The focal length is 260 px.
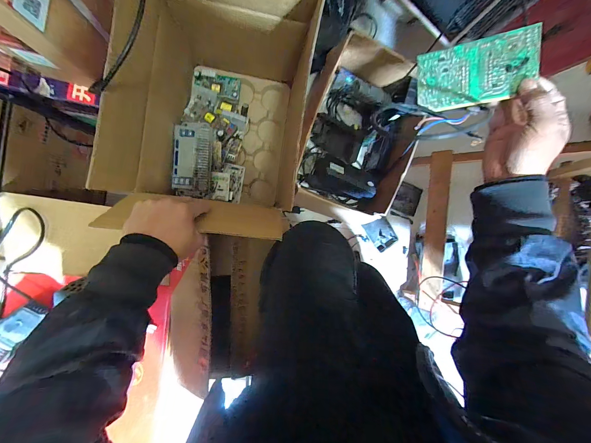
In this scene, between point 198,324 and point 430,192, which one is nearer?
point 198,324

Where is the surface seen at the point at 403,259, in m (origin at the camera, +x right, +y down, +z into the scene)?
(0.361, 0.127, 0.884)

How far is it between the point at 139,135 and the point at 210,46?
319mm

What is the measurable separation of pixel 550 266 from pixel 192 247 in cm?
44.3

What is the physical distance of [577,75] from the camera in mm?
747

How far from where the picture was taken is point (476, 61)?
0.353 metres

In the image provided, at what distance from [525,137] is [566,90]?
0.744 m

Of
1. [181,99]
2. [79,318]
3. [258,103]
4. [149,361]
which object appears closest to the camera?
[79,318]

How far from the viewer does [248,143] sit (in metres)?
0.770

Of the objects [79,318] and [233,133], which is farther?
[233,133]

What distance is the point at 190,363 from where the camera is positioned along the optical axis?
1.600ft

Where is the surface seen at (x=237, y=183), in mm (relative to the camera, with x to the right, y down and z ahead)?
(-166, -109, 752)

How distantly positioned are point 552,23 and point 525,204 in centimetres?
76.2

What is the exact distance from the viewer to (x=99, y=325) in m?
0.253

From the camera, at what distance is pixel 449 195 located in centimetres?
76.5

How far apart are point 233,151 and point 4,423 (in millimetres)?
656

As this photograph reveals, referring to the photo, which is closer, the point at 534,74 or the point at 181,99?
the point at 534,74

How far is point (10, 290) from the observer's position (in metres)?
0.479

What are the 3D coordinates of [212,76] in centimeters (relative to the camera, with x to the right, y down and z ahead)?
(-22.1, -38.7, 70.6)

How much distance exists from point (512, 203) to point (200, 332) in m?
0.508

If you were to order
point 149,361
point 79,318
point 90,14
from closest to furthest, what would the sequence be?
point 79,318
point 90,14
point 149,361

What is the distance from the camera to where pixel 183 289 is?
0.484 m

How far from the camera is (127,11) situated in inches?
14.28
